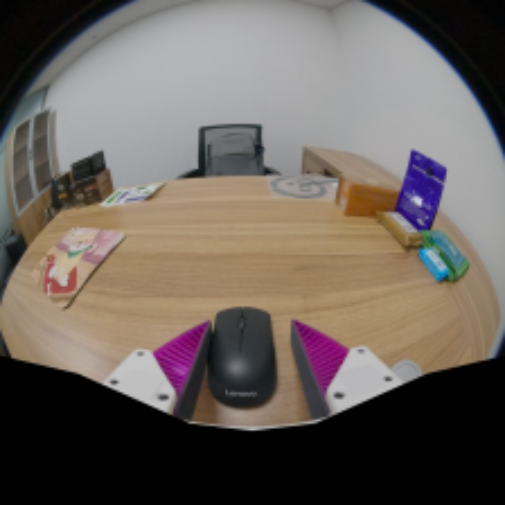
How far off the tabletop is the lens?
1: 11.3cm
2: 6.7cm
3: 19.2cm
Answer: 3: 19.2cm
